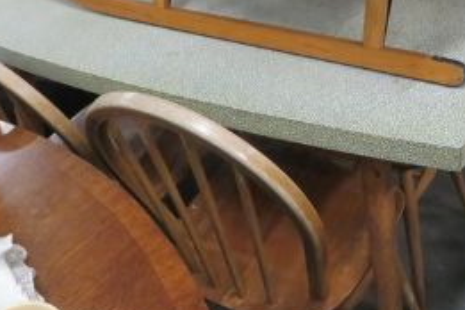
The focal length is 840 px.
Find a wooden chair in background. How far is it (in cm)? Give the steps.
Position in the image: (244, 218)
Endpoints: (98, 100), (412, 300)
Size in pixels = √((412 - 98)² + (300 - 100)²) = 372 px
Physical size ≈ 56.5 cm
Distance from the camera = focal length · physical size / size in pixels = 840 · 56.5 / 372 = 127.6 cm
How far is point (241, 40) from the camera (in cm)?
133.4
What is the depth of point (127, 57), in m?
1.353
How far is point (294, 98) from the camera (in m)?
1.193
